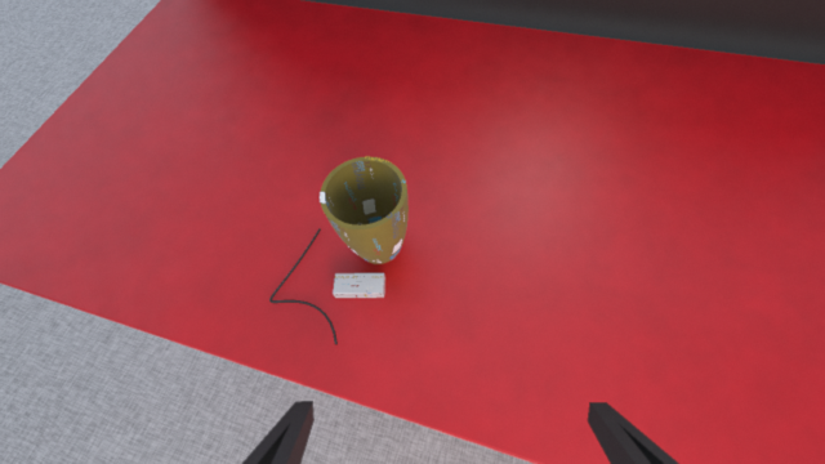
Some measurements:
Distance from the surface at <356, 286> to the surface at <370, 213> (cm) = 9.4
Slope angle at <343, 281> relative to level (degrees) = 0
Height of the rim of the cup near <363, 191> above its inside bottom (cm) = 11.6
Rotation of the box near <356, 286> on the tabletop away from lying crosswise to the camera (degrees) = 1
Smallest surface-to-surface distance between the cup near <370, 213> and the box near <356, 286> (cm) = 1.4
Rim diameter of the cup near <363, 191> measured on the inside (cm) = 8.0
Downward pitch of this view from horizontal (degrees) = 61
